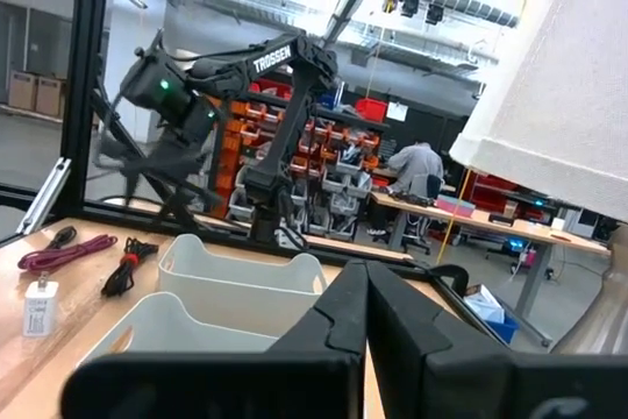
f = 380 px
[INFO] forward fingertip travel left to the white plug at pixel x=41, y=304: 9 in
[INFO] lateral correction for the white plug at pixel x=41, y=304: Left
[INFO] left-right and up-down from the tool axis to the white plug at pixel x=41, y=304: Left by 12 in, then down by 6 in
